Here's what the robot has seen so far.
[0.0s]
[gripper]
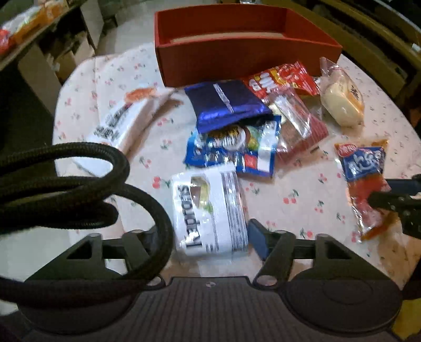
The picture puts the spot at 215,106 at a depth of 19.7 centimetres.
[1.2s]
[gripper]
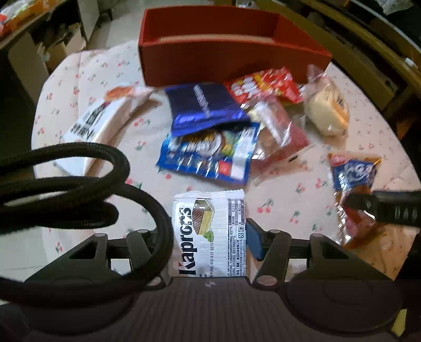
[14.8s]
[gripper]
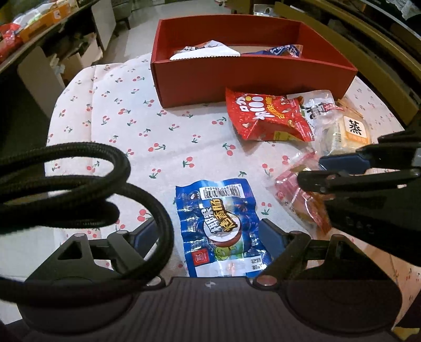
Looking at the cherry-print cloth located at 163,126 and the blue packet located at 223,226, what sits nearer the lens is the blue packet.
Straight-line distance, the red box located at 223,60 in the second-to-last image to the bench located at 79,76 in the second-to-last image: 23.0 centimetres.
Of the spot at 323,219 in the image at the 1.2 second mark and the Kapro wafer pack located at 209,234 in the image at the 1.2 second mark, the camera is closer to the Kapro wafer pack located at 209,234 in the image at the 1.2 second mark.
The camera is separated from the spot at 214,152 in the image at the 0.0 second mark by 18.6 centimetres.
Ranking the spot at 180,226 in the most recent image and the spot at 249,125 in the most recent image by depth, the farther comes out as the spot at 249,125 in the most recent image.
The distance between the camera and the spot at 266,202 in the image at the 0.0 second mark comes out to 17.9 centimetres.
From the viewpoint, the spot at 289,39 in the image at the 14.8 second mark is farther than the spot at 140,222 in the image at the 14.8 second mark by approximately 14.4 centimetres.
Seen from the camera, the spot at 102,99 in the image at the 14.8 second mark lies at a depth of 24.4 centimetres.
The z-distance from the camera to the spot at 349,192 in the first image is 18.1 centimetres.
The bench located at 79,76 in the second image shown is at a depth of 23.6 centimetres.
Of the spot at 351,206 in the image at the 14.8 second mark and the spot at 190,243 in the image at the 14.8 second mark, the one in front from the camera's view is the spot at 351,206 in the image at the 14.8 second mark.
